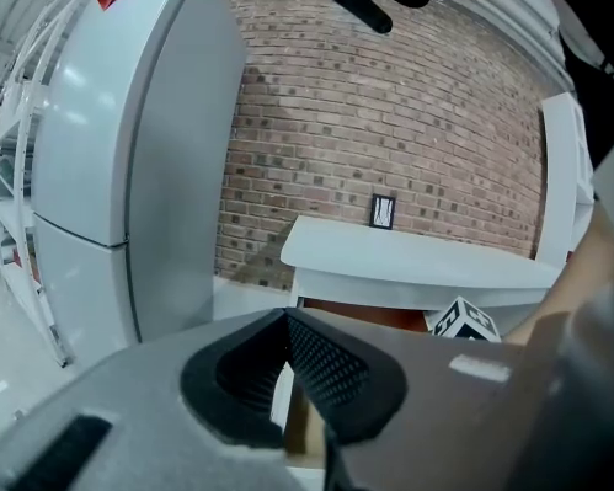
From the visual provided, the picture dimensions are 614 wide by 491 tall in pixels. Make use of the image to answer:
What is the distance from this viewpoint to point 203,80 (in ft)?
1.21

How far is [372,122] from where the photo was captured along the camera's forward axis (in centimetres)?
73.7

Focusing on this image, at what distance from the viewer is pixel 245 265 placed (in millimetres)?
896

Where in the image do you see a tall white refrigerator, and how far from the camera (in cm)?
(116, 155), 20.5 cm

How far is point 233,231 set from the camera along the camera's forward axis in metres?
0.85

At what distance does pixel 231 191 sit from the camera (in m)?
0.80

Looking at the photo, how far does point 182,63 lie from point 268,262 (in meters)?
0.84

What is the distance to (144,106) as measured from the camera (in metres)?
0.22

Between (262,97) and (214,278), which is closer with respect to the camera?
(262,97)

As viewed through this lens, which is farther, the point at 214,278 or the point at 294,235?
the point at 214,278

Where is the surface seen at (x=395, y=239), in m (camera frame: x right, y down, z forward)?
(0.303, -0.016, 0.618)

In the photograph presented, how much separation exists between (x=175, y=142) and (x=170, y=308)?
514 mm

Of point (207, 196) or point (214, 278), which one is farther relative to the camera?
point (214, 278)

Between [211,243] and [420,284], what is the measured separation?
751mm

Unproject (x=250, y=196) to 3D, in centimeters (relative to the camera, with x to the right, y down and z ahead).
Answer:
(-26.1, -22.8, 80.9)

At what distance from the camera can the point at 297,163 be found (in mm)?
777

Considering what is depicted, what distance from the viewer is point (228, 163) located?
0.76 m

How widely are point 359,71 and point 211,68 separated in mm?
701
